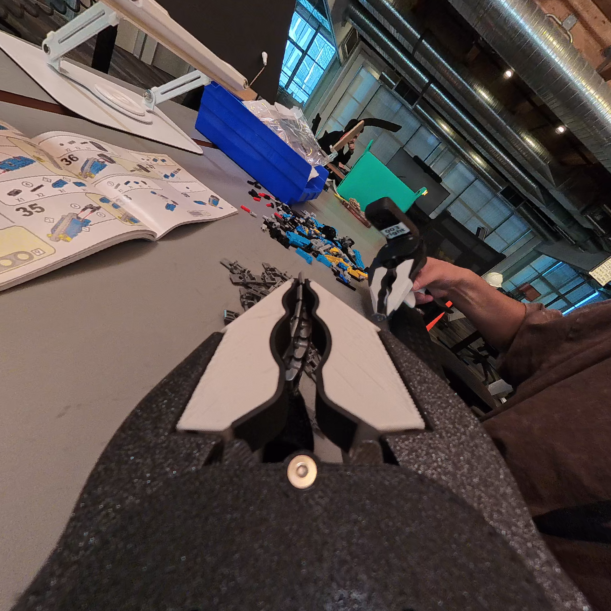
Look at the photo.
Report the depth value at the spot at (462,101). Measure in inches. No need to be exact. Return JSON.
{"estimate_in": 173}
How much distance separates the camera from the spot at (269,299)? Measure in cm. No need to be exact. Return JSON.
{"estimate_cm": 11}
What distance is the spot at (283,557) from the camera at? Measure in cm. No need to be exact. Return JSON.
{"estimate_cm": 4}
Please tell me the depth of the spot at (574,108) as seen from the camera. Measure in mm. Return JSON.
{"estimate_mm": 2681}
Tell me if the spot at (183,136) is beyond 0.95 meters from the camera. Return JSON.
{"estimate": false}
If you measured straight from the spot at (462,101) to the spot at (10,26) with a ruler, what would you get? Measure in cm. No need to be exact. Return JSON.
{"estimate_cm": 563}
